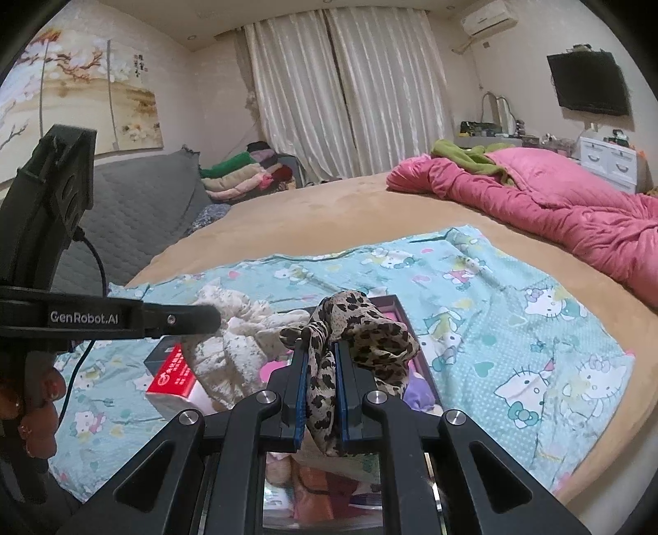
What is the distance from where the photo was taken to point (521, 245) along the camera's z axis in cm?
47.2

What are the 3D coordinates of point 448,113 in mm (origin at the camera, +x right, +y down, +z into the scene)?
(1520, -2070, 2341)

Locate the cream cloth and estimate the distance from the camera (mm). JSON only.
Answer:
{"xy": [230, 338], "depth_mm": 150}

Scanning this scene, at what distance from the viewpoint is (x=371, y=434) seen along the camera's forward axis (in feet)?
0.220

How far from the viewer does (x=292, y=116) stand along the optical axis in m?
2.374

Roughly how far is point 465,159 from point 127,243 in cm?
152.3

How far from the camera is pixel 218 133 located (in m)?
2.407

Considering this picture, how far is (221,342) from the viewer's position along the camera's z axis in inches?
6.07

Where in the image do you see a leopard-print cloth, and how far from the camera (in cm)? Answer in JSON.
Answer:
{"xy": [370, 329], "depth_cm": 12.3}

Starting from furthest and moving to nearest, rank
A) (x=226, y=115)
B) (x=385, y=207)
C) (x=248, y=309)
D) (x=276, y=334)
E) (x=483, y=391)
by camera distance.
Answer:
(x=226, y=115) > (x=385, y=207) > (x=483, y=391) > (x=248, y=309) > (x=276, y=334)

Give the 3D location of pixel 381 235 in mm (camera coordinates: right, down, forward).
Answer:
(158, -130, 688)

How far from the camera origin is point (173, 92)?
159.2 centimetres

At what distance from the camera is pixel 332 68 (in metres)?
2.096

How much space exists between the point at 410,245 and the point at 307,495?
1.836 ft

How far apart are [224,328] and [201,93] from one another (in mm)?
3310

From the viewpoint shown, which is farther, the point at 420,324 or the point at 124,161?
the point at 124,161

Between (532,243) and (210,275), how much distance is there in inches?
34.32

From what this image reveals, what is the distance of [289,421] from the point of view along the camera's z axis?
0.071 meters

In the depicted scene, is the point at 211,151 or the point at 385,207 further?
the point at 211,151
